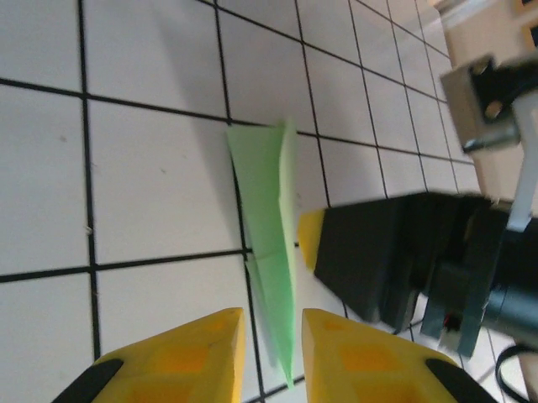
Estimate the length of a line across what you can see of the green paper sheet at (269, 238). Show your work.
True size: about 18.1 cm
Edge pixels: (261, 127), (279, 361)
Size in the image = sqrt((279 - 261)^2 + (361 - 127)^2) = 235 px
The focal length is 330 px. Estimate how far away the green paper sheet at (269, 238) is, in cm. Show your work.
Depth = focal length * true size / size in the image = 330 * 18.1 / 235 = 25.4 cm
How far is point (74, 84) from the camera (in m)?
0.191
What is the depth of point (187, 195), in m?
0.222
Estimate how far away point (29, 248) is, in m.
0.162
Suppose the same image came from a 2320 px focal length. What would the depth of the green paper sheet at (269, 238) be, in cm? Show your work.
Depth = focal length * true size / size in the image = 2320 * 18.1 / 235 = 178.7 cm
